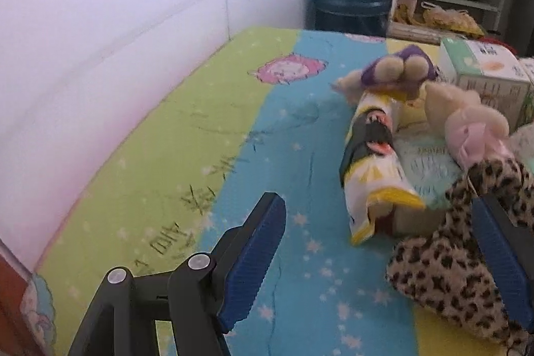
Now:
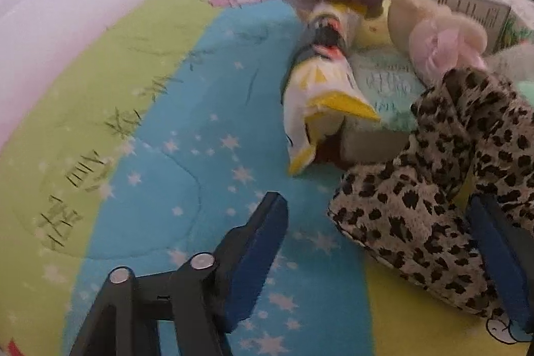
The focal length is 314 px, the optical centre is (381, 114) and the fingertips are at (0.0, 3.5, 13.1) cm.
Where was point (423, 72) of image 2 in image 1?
[457, 156]
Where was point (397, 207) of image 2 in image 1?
[437, 268]
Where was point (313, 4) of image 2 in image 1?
[360, 93]
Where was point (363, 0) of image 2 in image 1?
[403, 88]
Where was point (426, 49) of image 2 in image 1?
[459, 137]
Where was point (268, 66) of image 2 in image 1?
[324, 148]
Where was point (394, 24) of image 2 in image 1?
[431, 112]
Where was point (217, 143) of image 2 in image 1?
[288, 220]
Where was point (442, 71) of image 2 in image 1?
[471, 161]
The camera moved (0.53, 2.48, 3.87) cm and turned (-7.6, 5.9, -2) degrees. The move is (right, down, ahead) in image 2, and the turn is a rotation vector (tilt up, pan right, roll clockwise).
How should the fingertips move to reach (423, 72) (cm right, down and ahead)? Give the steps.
Match in image 1: (457, 156)
Lens distortion: small
Without the rotation = (457, 156) rotated by (7.6, -5.9, 2) degrees = (422, 116)
Disparity in y = 116 - 72 = 44 px
Pixels from centre = 116 - 114 = 2 px
Depth = (focal length * move down - pixels from centre * move ahead) / disparity = (314 * 2.48 - 2 * 3.87) / 44 = (778.72 - 7.74) / 44 = 770.98 / 44 = 17.5 cm
Right of the camera = (x - centre x) * depth / focal length = (423 - 381) * 17.5 / 314 = 2.3 cm
Down from the camera = (y - centre y) * depth / focal length = (72 - 114) * 17.5 / 314 = -2.3 cm
From the fingertips = (right, down, depth) - fingertips = (2.3, -2.3, 17.5) - (0.0, 3.5, 13.1) = (2.3, -5.8, 4.4) cm
Between the fingers? no
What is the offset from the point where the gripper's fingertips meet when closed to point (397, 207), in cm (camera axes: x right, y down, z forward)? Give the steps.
Match in image 1: (437, 268)
Lens distortion: too large to triangulate
Depth: about 11.0 cm
Right of the camera = (x - centre x) * depth / focal length = (397 - 381) * 11.0 / 314 = 0.6 cm
Down from the camera = (y - centre y) * depth / focal length = (207 - 114) * 11.0 / 314 = 3.3 cm
From the fingertips = (right, down, depth) - fingertips = (0.6, 3.3, 11.0) - (0.0, 3.5, 13.1) = (0.6, -0.2, -2.1) cm
Between the fingers? yes
